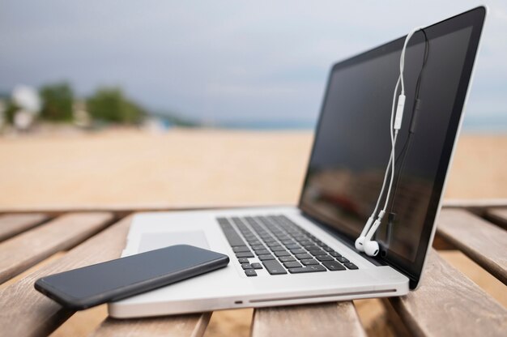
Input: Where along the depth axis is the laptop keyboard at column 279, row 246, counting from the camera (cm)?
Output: 48.0 centimetres
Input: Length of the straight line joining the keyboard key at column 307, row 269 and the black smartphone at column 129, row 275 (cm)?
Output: 13.6 centimetres
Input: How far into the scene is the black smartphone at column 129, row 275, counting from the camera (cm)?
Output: 39.4 centimetres
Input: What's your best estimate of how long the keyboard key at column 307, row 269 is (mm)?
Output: 29 millimetres
